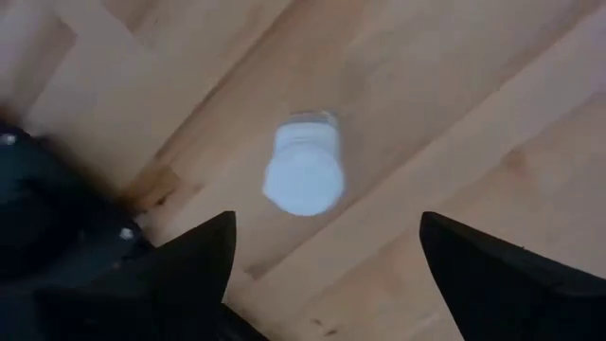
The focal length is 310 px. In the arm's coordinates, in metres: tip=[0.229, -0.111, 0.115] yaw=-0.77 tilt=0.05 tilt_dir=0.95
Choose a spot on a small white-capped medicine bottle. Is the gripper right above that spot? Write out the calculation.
Small white-capped medicine bottle: pixel (303, 174)
Going straight down, the gripper lands at: (326, 183)
Gap right in the picture ≈ -0.011 m
Gap up in the picture ≈ 0.004 m
Picture right, in the arm's axes = (cos(yaw), sin(yaw)) = (cos(-0.77), sin(-0.77)) = (0.718, -0.696)
Picture up, in the arm's axes = (-sin(yaw), cos(yaw)) = (0.696, 0.718)
Move = gap right * picture right + gap up * picture up = -0.011 * (0.718, -0.696) + 0.004 * (0.696, 0.718) = (-0.005, 0.011) m
New position = tip + move = (0.229, -0.111) + (-0.005, 0.011) = (0.224, -0.100) m
Length of the move = sqrt((-0.005)^2 + 0.011^2) = 0.012 m
Lined up (within 0.02 m)? 0.012 < 0.02, so yes
